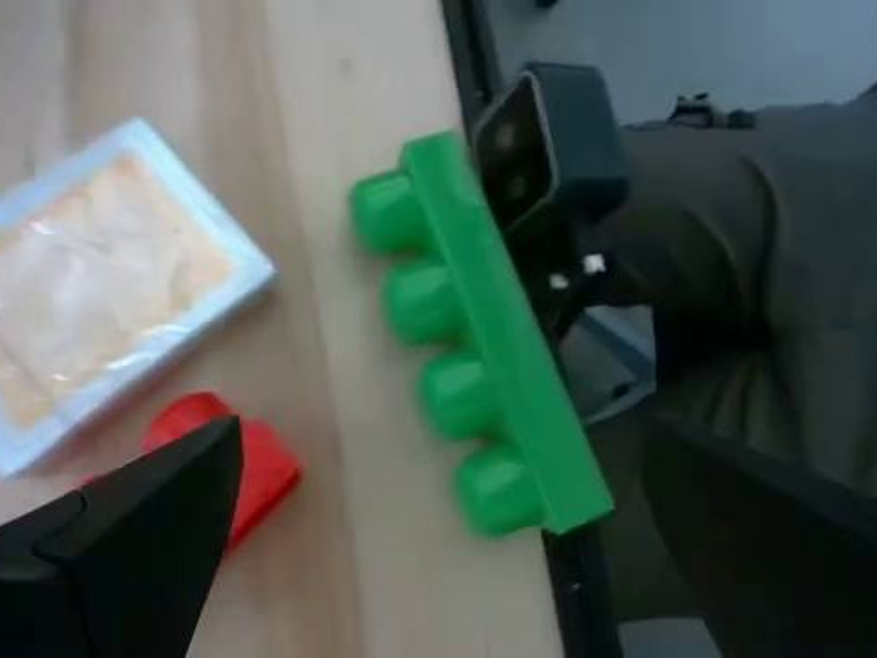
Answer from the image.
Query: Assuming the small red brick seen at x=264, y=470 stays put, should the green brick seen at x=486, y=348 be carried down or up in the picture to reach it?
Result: down
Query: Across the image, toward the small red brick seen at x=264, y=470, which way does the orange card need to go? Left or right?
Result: right
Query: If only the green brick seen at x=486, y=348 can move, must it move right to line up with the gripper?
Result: no
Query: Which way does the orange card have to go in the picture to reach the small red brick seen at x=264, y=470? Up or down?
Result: down
